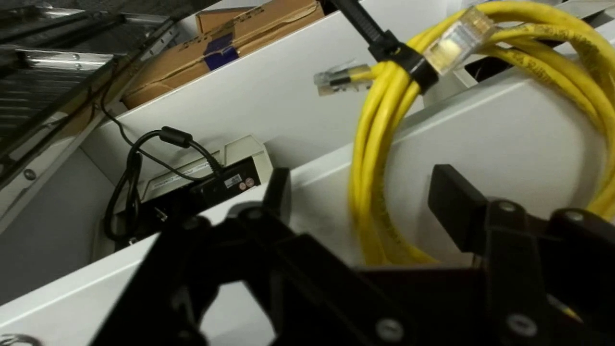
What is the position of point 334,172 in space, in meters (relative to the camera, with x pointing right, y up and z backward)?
(0.012, 0.001, -0.165)

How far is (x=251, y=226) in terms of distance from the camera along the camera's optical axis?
108 mm

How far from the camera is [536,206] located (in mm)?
192

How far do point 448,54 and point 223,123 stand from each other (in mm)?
383

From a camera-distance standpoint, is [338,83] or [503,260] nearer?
[503,260]

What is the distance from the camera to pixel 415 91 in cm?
14.8

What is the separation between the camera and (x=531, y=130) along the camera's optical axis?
0.173m

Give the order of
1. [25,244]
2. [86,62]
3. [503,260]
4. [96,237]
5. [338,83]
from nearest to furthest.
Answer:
[503,260], [338,83], [25,244], [96,237], [86,62]

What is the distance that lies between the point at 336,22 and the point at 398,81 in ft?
1.151

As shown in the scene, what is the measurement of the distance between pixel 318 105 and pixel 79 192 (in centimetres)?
32.0

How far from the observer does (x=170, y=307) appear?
80 millimetres

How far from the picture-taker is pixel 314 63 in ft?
1.559

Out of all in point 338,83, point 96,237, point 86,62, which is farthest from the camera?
point 86,62

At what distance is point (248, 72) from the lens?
0.463 meters

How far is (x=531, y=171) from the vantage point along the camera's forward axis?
18.2cm

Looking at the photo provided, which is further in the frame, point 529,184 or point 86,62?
point 86,62

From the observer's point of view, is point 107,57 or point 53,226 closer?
point 53,226

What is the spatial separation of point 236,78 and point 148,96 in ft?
0.607

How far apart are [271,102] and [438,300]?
43.1cm

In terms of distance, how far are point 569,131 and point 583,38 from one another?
0.048m

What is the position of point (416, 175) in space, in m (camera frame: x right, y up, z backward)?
(0.054, -0.001, -0.175)

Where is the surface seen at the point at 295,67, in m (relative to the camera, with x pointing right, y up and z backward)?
(-0.018, 0.143, -0.473)

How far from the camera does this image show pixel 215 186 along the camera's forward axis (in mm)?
382
